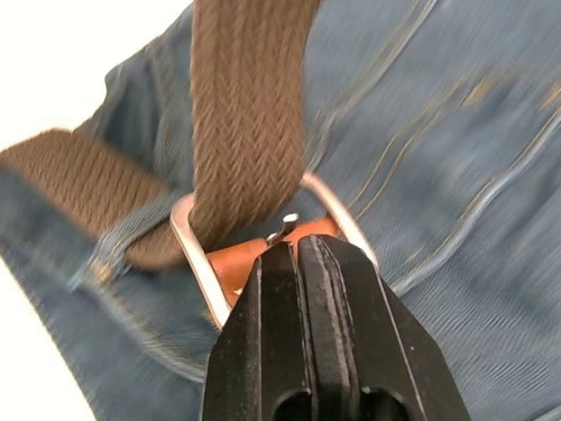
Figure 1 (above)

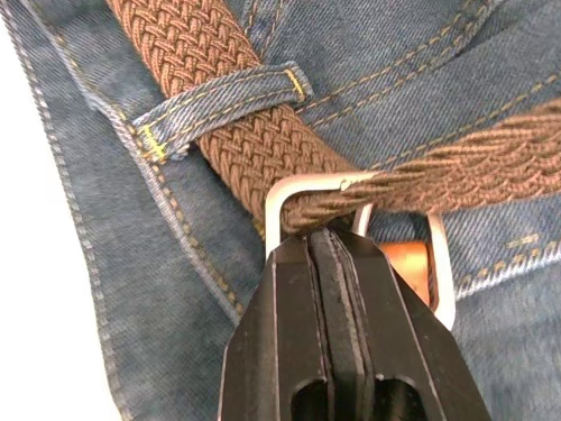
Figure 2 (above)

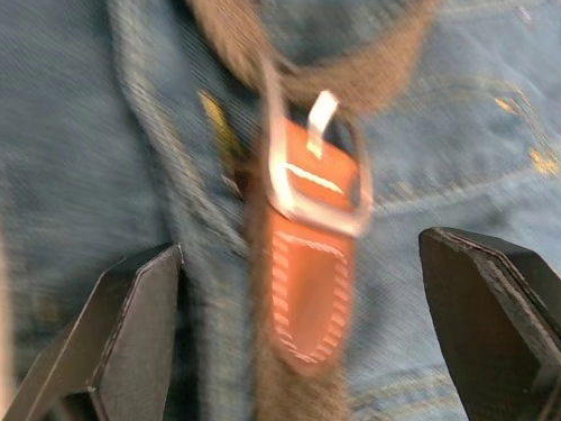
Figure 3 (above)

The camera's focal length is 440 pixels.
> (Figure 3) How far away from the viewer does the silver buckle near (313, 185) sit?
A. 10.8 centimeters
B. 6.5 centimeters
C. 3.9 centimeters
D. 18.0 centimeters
A.
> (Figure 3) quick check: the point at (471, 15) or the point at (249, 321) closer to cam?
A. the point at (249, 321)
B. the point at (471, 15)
A.
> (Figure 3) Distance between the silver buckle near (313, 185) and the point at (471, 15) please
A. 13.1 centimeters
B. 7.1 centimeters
A.
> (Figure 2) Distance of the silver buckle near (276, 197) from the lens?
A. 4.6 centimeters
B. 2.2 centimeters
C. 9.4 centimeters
C.
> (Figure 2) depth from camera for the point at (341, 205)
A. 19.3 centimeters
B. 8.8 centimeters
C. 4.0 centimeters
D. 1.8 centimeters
B.
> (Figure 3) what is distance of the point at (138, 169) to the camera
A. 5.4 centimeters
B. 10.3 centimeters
B.
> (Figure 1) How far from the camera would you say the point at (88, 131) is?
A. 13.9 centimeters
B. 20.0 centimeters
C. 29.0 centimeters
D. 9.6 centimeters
B.
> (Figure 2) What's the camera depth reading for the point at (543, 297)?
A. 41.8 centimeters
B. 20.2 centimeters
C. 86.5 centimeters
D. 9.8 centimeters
D.
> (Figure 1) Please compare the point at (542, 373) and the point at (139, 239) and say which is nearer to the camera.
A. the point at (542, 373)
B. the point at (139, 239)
A.
